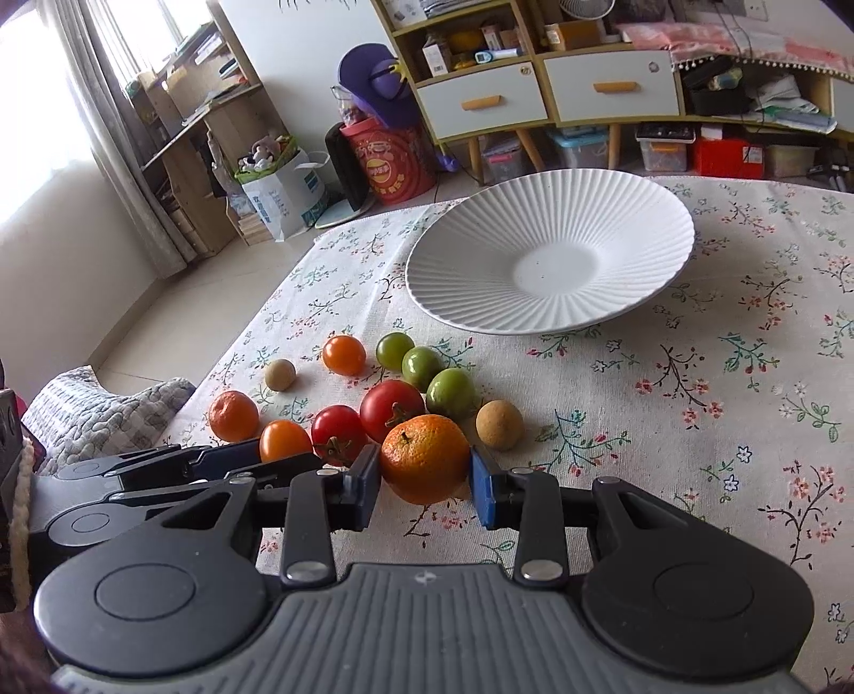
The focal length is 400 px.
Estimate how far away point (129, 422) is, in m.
0.332
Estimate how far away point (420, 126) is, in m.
1.275
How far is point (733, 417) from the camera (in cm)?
16.2
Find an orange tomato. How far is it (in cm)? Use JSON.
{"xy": [283, 437], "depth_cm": 20.5}
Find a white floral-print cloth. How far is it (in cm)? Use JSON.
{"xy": [716, 396], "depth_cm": 17.5}
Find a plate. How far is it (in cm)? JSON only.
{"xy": [550, 251], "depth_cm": 29.7}
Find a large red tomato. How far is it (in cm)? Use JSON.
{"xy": [389, 403], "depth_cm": 22.0}
